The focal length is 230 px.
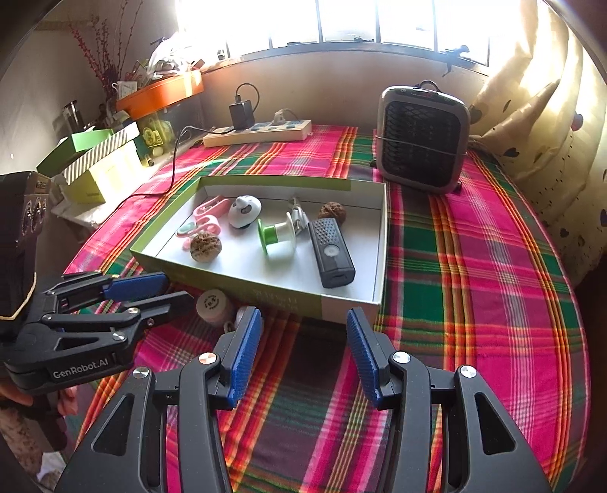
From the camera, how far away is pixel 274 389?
0.452 feet

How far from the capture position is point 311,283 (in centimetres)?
19.3

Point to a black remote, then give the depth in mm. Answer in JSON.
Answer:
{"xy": [332, 251], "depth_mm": 184}

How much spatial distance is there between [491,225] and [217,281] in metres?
0.31

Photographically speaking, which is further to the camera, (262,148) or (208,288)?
(262,148)

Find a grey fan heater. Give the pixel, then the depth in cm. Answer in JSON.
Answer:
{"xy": [421, 138], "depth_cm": 22.3}

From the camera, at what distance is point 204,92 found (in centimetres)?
54.7

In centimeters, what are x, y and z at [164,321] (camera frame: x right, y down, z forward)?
(-8.6, 4.2, 12.4)

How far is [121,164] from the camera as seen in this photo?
40.5 cm

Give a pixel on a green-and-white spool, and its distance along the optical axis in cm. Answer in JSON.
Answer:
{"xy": [274, 235], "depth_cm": 20.5}

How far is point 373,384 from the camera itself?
0.07 metres

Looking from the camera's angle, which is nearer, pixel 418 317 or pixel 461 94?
pixel 418 317

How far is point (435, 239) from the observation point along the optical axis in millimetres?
214

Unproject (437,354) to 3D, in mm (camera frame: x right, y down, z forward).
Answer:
(99, 73, 138)

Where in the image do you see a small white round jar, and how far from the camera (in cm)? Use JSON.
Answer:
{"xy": [213, 305], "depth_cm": 16.7}

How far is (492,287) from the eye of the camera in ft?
0.54

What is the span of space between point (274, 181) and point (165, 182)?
25.9 centimetres

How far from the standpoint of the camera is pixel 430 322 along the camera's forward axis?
0.16m

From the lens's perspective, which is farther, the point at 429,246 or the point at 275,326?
the point at 429,246

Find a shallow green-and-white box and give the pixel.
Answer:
(352, 299)

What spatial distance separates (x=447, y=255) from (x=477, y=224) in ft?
0.28

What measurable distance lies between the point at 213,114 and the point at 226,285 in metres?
0.67

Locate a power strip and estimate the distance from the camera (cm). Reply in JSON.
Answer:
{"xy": [258, 132], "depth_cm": 43.6}
